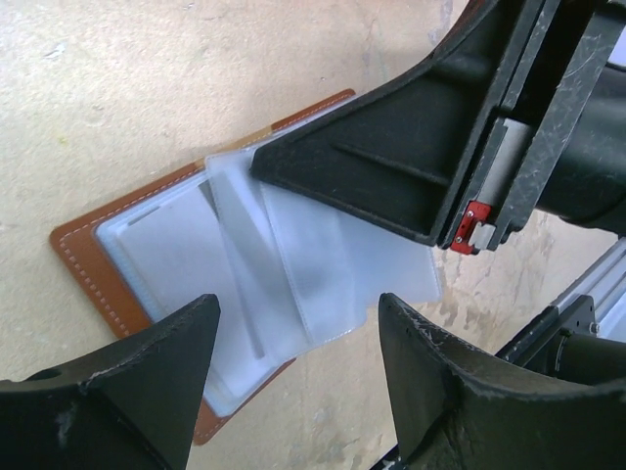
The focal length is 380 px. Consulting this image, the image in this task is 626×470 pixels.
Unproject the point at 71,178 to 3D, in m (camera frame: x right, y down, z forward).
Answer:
(-0.086, -0.021, 0.131)

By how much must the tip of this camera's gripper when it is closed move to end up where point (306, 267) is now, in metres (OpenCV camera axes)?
(0.003, -0.011, 0.030)

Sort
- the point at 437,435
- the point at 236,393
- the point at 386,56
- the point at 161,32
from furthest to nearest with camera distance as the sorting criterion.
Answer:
1. the point at 386,56
2. the point at 236,393
3. the point at 161,32
4. the point at 437,435

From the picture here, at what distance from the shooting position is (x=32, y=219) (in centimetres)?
12.5

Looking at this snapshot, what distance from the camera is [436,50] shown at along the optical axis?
12.4cm

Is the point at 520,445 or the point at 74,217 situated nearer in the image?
the point at 520,445

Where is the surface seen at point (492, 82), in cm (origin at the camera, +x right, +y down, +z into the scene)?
(5.5, -4.9, 11.9)

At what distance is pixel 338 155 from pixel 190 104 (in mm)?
68

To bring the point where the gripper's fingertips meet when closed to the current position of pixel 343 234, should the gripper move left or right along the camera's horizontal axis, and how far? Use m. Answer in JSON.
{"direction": "right", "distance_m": 0.021}

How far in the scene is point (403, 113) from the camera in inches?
5.11

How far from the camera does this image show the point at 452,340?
9.6cm

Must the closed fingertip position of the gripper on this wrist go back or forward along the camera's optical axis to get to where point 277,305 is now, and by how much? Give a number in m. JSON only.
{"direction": "forward", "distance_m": 0.028}

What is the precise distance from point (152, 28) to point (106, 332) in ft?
0.383

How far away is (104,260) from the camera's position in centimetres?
13.7

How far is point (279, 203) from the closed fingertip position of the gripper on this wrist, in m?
0.045

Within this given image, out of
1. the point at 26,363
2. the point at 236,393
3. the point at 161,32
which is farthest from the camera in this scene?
the point at 236,393

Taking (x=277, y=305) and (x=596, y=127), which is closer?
(x=596, y=127)

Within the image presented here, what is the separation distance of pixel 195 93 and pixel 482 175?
0.385 ft

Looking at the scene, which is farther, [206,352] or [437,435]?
[206,352]

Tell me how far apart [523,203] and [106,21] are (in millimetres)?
161

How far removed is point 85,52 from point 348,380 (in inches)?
7.67

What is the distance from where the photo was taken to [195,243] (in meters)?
0.156

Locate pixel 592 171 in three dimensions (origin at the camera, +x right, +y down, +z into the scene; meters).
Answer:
(0.095, -0.023, 0.130)

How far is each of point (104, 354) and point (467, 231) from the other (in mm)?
116

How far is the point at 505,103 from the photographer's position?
0.392 feet

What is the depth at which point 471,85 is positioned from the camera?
123mm

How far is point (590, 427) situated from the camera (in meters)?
0.041
